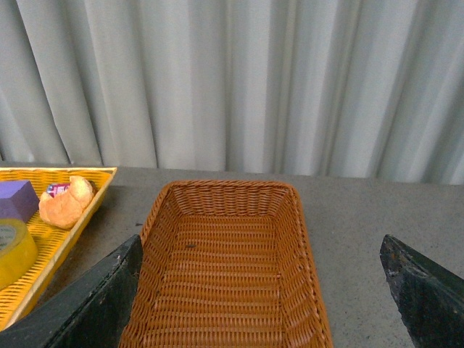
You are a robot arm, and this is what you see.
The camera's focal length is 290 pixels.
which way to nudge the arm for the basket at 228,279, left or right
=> Left for the basket at 228,279.
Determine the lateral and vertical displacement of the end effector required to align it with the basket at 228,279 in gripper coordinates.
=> Move 1.5 cm to the left and 26.6 cm down.
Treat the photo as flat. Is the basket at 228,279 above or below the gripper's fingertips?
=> In the photo, the basket at 228,279 is below the gripper's fingertips.
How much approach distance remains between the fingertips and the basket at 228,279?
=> Something like 21.1 cm.
